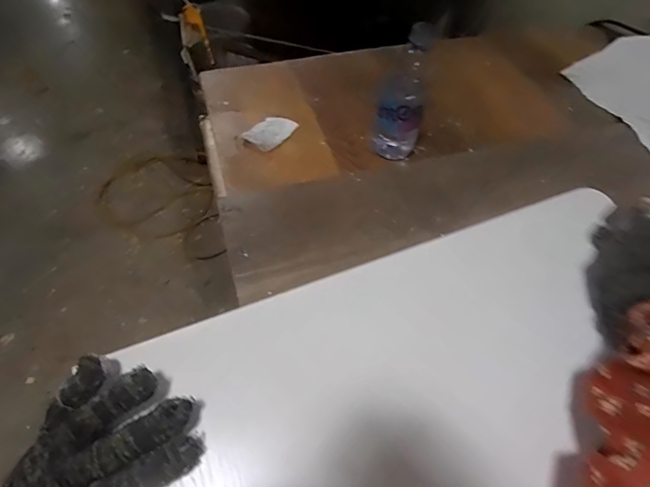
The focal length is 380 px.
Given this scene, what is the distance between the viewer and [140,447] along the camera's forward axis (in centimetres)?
24.0

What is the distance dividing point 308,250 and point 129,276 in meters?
1.10

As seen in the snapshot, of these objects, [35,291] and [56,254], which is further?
[56,254]

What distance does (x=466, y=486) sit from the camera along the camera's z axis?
27.1cm

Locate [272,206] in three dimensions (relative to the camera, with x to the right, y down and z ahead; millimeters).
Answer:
(-73, -52, 532)

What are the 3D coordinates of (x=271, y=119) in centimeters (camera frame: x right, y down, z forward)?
(-8.8, -20.5, 62.9)

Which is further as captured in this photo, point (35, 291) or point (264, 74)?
point (35, 291)

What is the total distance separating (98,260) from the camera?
1.39 metres

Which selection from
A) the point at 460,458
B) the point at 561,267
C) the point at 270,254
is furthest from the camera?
the point at 270,254

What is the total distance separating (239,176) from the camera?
55.0cm

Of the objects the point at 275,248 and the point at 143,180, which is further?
the point at 143,180

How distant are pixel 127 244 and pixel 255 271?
3.782 ft

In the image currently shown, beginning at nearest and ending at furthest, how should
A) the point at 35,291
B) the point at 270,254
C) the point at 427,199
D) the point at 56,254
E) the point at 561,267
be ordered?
the point at 561,267 < the point at 270,254 < the point at 427,199 < the point at 35,291 < the point at 56,254

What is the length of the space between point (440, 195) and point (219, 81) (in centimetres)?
43.9

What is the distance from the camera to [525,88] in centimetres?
74.3

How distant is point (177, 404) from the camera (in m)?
0.25

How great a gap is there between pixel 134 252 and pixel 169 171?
0.41 meters

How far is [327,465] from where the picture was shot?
287 millimetres

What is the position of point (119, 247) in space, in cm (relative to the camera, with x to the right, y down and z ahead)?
(-77.2, 1.3, 142.2)

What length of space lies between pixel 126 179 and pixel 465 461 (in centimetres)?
164.6

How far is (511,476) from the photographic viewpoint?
269mm

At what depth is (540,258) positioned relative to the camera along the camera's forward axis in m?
0.36

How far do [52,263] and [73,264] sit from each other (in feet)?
0.36
